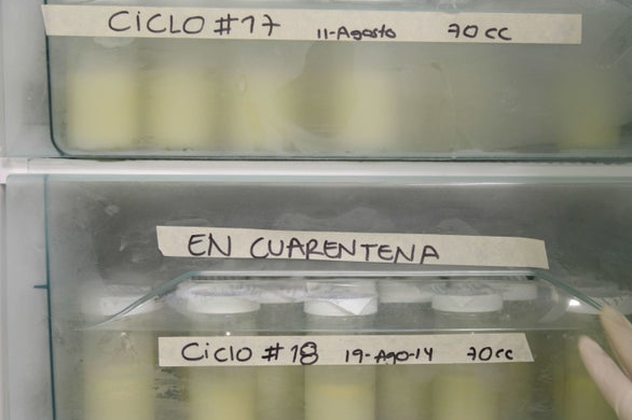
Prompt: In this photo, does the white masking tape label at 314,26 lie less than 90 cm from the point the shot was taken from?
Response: No.

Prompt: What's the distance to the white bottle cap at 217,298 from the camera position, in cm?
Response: The white bottle cap at 217,298 sits about 116.6 cm away.

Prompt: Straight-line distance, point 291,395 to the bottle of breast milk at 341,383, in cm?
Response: That's roughly 4.5 cm.

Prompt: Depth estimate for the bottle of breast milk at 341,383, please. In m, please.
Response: It's roughly 1.176 m from the lens.

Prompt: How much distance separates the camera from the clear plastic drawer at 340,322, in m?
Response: About 1.167 m.

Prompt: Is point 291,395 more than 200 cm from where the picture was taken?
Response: No.

